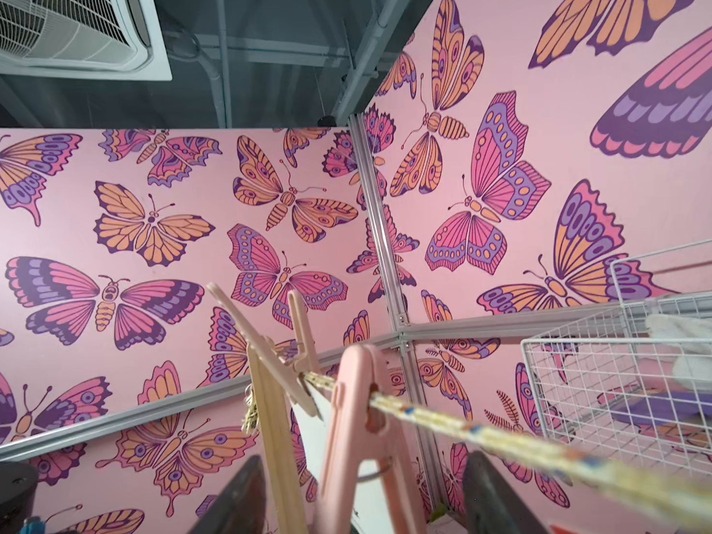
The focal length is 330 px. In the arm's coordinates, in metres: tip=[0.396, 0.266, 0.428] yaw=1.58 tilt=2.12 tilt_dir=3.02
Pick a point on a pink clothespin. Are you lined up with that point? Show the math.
Pink clothespin: pixel (364, 436)
Spot straight below the gripper: (366, 473)
Gap right in the image ≈ 0.002 m
Gap up in the image ≈ -0.011 m (as if seen from straight overhead; perspective puts the point's pixel above the landing spot)
Image right, in the arm's axes = (cos(yaw), sin(yaw)) = (cos(1.58), sin(1.58)) = (-0.009, 1.000)
Image up, in the arm's axes = (-sin(yaw), cos(yaw)) = (-1.000, -0.009)
Move = gap right · image right + gap up · image up = 0.002 · (-0.009, 1.000) + (-0.011) · (-1.000, -0.009) = (0.011, 0.002) m
Goal = tip + move = (0.396, 0.266) + (0.011, 0.002) = (0.407, 0.268) m
Distance to move = √(0.011² + 0.002²) = 0.011 m
Lined up (within 0.02 m)? 0.011 < 0.02, so yes
